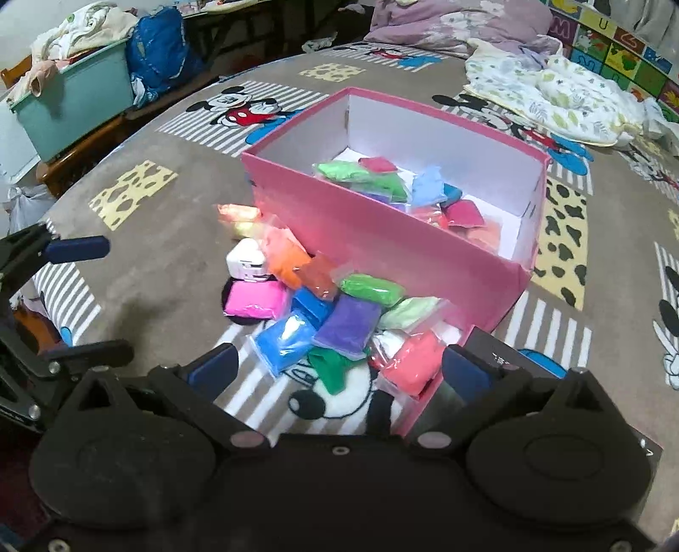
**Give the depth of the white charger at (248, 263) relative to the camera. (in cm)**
about 30.1 cm

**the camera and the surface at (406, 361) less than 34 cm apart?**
yes

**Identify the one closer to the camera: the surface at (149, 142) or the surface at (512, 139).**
the surface at (512, 139)

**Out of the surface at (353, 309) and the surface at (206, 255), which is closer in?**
the surface at (353, 309)

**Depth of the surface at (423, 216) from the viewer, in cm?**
about 33.9 cm

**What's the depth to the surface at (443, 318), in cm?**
about 28.6 cm

